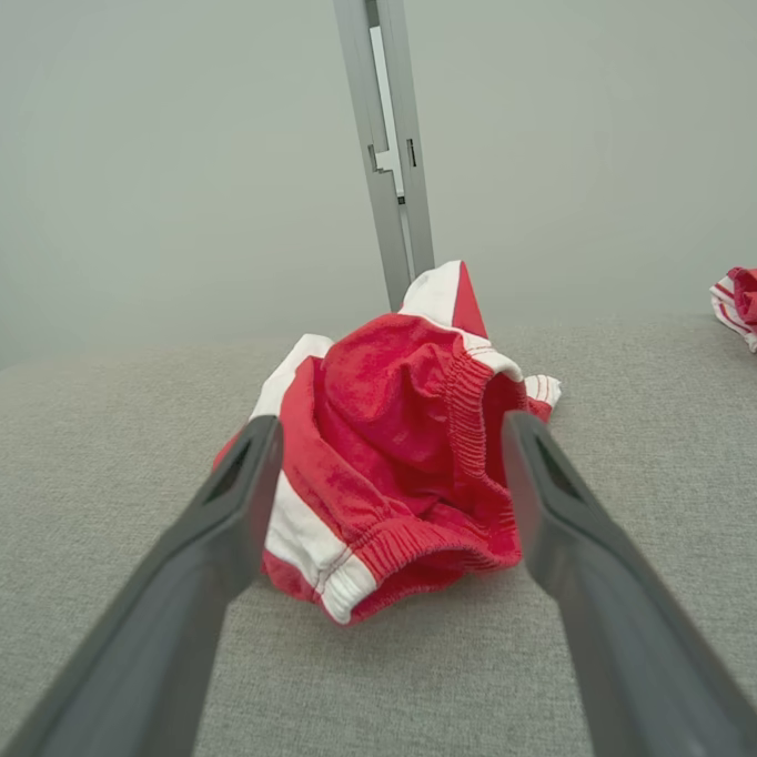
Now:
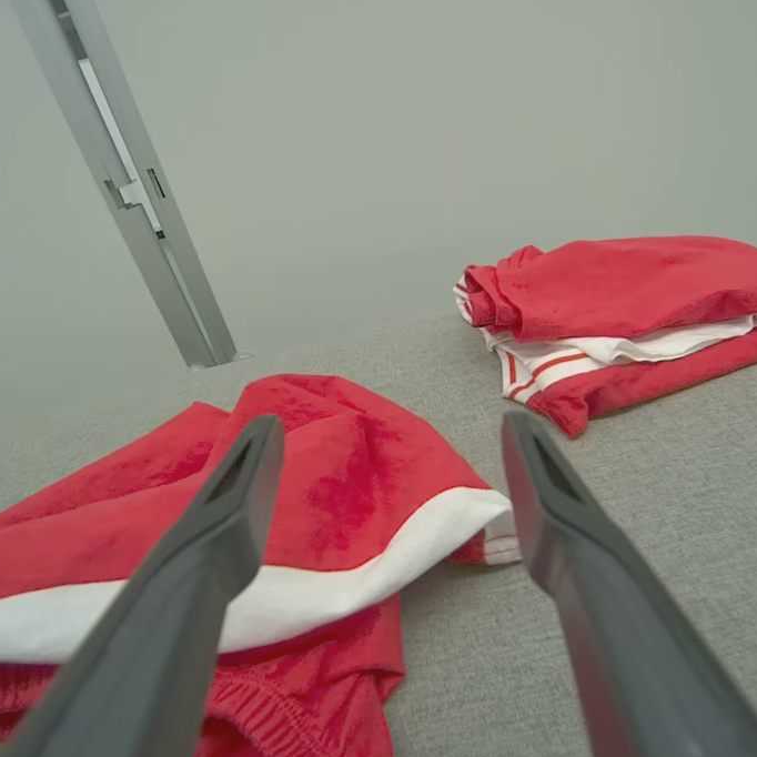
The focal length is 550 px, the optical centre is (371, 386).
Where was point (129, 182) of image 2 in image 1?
[386, 149]
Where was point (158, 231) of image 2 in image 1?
[400, 196]
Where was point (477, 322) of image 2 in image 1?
[750, 320]
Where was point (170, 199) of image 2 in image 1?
[419, 169]
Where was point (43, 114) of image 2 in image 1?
[328, 78]
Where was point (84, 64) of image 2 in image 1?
[375, 32]
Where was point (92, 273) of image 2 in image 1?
[333, 225]
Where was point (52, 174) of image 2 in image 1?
[322, 133]
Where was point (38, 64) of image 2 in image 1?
[335, 33]
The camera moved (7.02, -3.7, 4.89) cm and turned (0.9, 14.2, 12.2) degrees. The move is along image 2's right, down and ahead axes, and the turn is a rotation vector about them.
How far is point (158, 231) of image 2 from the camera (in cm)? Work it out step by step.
In image 1: (400, 196)
Lens distortion: small
Without the rotation = (400, 196) rotated by (-0.9, -14.2, -12.2) degrees = (222, 213)
Parallax in x = 222 - 158 = 64 px
Pixels from centre = 222 - 371 = -149 px
Depth = (focal length * move right - pixels from centre * move ahead) / parallax = (550 * 7.02 - (-149) * 4.89) / 64 = (3861 - (-728.61)) / 64 = 4589.61 / 64 = 71.7 cm
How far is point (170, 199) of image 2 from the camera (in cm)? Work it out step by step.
In image 1: (419, 169)
Lens distortion: small
Without the rotation = (419, 169) rotated by (-0.9, -14.2, -12.2) degrees = (236, 184)
Parallax in x = 236 - 170 = 66 px
Pixels from centre = 236 - 371 = -135 px
Depth = (focal length * move right - pixels from centre * move ahead) / parallax = (550 * 7.02 - (-135) * 4.89) / 66 = (3861 - (-660.15)) / 66 = 4521.15 / 66 = 68.5 cm
